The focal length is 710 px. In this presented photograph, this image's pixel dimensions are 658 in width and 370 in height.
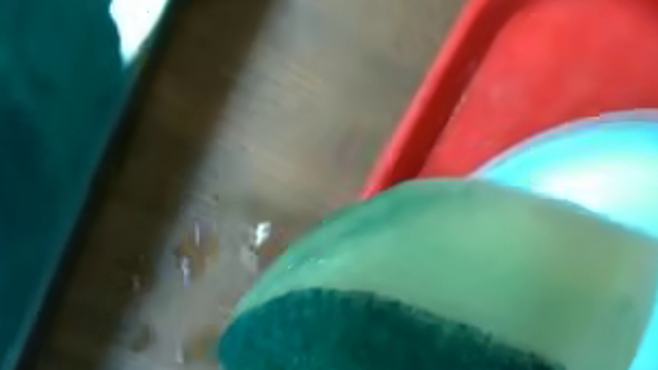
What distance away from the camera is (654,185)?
0.681ft

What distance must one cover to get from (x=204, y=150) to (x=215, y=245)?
0.030 m

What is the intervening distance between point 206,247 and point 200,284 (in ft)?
0.040

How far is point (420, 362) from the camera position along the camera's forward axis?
67mm

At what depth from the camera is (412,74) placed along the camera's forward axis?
0.226m

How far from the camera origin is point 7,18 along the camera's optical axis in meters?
0.230

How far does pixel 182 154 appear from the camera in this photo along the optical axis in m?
0.232

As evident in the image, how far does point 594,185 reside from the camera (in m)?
0.213

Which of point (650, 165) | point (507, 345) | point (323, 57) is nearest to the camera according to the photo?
point (507, 345)

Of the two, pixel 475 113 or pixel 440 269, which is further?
pixel 475 113

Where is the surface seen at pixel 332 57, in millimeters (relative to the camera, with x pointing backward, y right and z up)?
(-227, 2, 40)

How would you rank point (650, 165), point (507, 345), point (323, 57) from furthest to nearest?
1. point (323, 57)
2. point (650, 165)
3. point (507, 345)

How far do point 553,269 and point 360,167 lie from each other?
0.512ft

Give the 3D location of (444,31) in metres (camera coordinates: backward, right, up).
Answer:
(-0.224, 0.037, 0.049)

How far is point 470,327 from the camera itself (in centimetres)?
6.4

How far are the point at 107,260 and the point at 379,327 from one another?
183 mm

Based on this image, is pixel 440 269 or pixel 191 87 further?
pixel 191 87

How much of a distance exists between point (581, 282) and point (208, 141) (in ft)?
0.561

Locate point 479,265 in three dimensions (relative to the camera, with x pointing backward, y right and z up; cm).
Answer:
(-7.2, 1.6, -0.8)

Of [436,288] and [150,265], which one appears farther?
[150,265]

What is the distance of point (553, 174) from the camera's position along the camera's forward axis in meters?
0.215

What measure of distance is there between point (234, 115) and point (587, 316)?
173 millimetres

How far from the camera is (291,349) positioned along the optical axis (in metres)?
0.077
